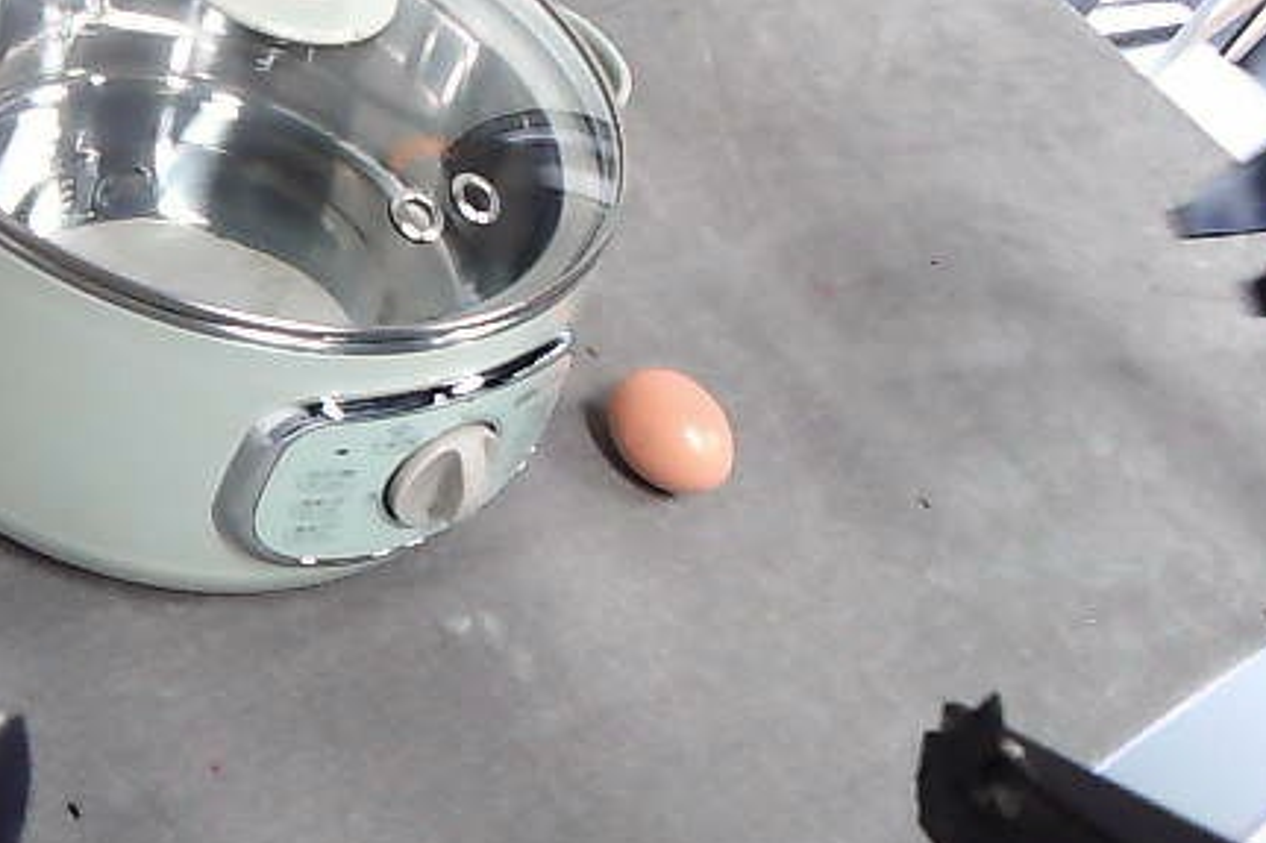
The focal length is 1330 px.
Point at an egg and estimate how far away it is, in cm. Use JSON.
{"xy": [674, 439], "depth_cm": 53.2}
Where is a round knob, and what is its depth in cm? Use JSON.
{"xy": [445, 483], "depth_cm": 39.2}
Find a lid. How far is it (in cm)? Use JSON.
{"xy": [392, 154], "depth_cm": 49.7}
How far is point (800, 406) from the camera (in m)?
0.614
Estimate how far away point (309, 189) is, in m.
0.515
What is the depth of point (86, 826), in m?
0.385
